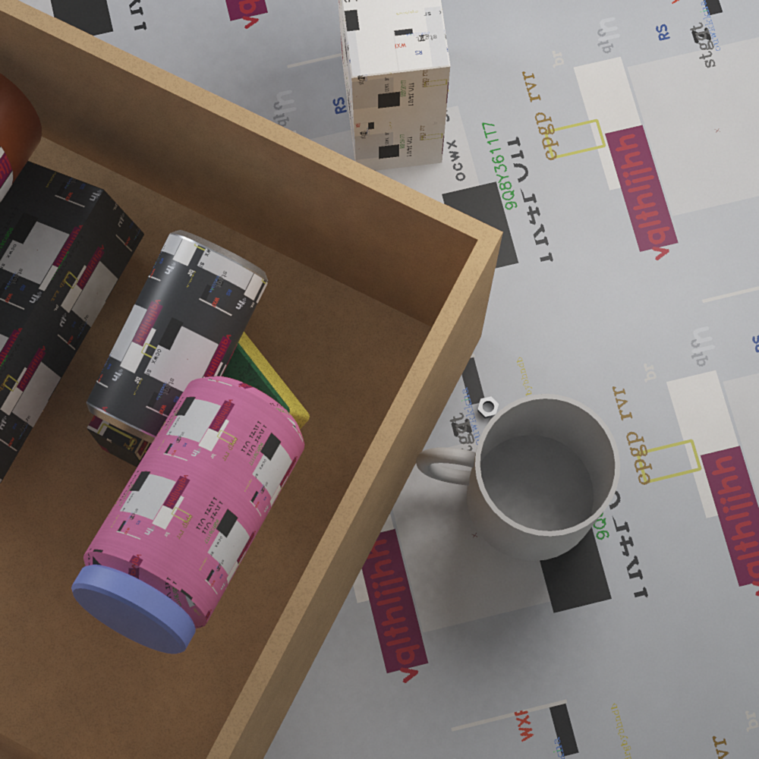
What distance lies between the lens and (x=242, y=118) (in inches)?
36.88

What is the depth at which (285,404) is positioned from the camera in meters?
0.968

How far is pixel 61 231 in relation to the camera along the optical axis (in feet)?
3.402

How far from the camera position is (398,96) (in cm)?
104.1

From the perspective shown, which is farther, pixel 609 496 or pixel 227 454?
pixel 609 496

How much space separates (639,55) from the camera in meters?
1.184

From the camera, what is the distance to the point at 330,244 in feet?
3.495

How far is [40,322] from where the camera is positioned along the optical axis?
103.1 centimetres

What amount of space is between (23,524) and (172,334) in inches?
9.17

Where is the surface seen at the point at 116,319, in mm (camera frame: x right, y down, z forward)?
(-185, -42, 1134)

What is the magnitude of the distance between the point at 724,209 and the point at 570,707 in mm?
370

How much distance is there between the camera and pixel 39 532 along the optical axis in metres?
1.097

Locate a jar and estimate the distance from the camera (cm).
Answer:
[189, 514], 86.8 cm

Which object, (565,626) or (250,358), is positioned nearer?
(250,358)

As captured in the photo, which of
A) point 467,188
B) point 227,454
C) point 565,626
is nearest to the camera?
point 227,454

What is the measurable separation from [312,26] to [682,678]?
0.538 meters

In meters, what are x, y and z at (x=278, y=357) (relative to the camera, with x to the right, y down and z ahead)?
(-0.070, -0.015, 1.126)

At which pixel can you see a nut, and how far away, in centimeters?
(487,401), 111.5 centimeters

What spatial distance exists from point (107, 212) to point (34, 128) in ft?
0.231
